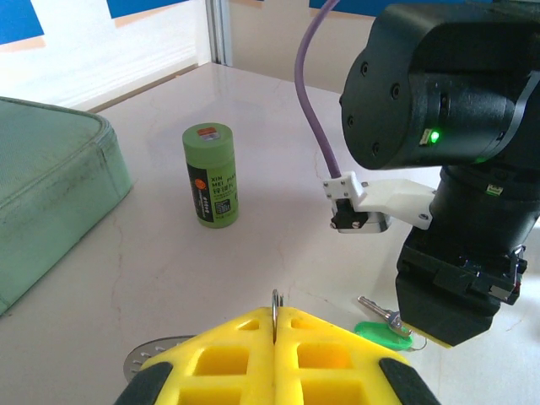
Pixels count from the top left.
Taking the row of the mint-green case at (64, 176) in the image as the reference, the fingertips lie below it.
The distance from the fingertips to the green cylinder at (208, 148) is 24.1cm.
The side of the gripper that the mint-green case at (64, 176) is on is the left.
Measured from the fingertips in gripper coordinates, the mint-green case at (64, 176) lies 20.4cm left, 4.4cm down and 22.8cm forward.
